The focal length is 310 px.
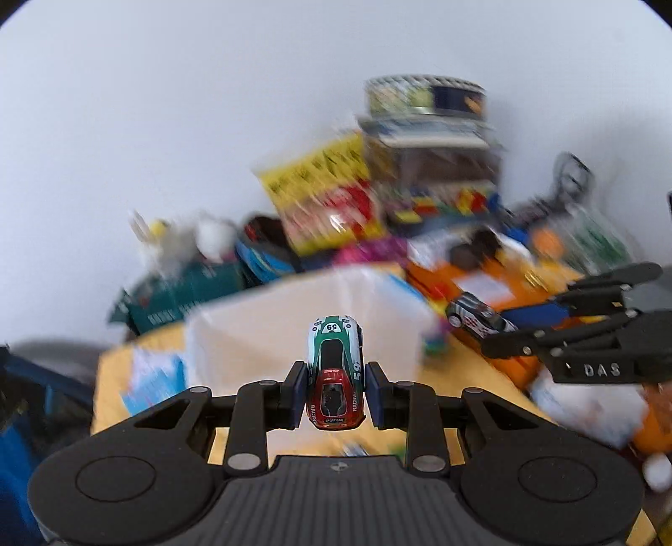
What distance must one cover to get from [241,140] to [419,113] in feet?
1.342

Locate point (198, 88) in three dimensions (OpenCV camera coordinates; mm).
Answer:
(-313, -484, 548)

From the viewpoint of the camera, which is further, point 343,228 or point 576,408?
point 343,228

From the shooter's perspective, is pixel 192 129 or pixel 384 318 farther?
pixel 192 129

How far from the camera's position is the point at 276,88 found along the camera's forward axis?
0.606 meters

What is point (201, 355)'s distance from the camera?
0.355 m

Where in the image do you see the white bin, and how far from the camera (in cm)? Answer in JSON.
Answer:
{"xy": [260, 332], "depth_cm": 44.0}

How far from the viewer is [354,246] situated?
66.5 centimetres

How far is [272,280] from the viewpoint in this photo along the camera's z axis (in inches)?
26.14

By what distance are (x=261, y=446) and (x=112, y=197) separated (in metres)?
0.799

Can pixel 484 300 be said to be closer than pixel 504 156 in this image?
Yes

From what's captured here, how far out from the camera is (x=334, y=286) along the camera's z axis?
1.508 ft

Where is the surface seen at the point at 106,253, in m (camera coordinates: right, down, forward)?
(-0.592, -0.121, 0.648)

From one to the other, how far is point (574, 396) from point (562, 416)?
0.036m

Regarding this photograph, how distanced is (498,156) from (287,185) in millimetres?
501

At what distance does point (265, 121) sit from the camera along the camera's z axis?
2.101 feet

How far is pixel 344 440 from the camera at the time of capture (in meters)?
0.361

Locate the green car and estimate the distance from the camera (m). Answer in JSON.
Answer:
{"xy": [335, 369], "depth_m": 0.136}

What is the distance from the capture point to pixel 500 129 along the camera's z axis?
23.25 inches
